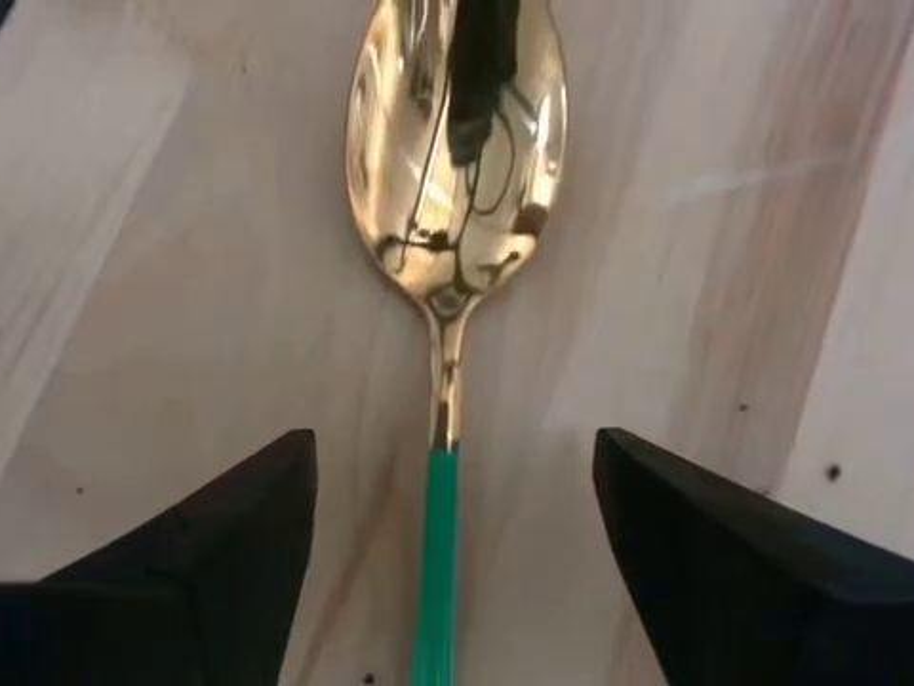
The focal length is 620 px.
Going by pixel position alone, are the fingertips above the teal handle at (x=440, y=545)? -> yes
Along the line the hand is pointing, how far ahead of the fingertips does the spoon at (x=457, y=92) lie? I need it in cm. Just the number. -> 1.9
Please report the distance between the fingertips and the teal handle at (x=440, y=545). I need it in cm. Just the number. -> 1.7
